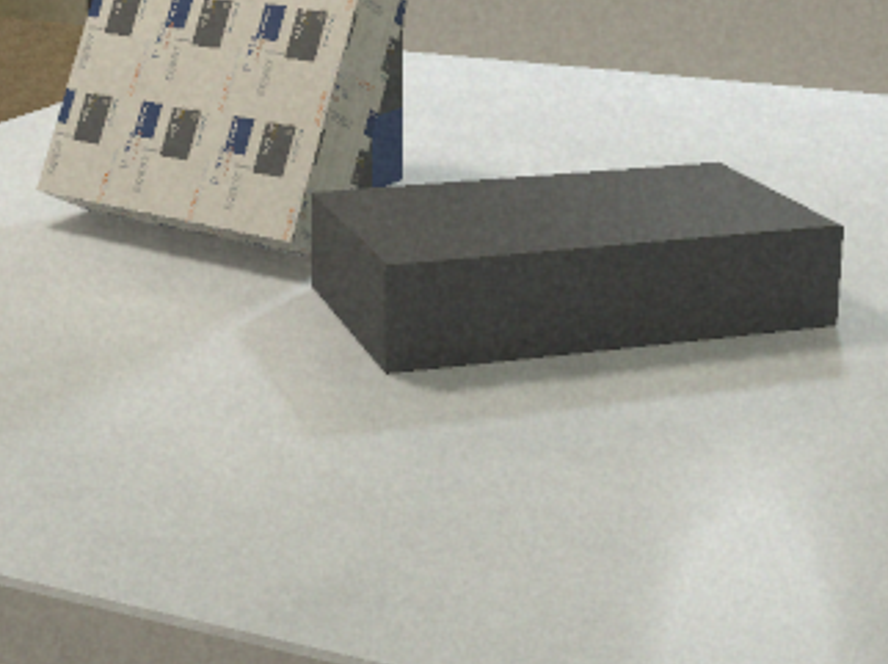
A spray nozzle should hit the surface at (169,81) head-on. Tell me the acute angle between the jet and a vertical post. 63°
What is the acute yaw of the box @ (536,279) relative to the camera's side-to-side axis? 19°
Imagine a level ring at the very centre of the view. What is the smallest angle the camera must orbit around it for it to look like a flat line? 20°
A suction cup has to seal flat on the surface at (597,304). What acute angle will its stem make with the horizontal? 0°
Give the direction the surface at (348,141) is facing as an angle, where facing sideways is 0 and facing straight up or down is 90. 0°
